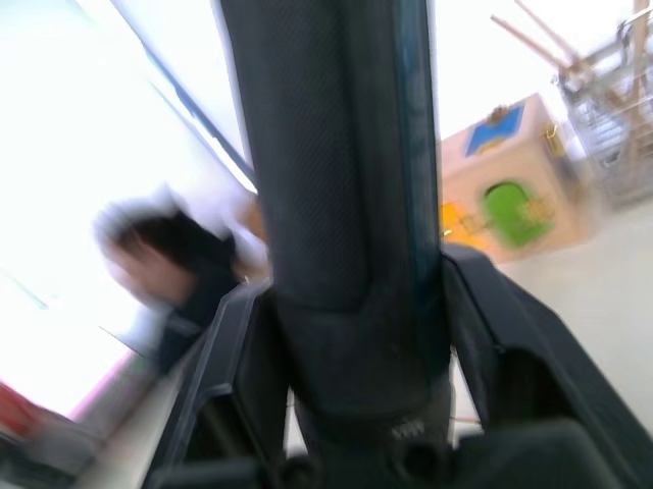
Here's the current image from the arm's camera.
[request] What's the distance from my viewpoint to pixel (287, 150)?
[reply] Approximately 2.5in.
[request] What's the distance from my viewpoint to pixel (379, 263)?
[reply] Approximately 2.7in.
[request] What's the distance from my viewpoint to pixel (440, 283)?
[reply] Approximately 3.1in.
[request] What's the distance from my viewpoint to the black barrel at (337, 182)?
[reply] Approximately 2.5in.
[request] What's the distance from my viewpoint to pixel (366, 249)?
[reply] Approximately 2.7in.
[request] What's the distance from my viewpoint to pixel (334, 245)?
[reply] Approximately 2.7in.
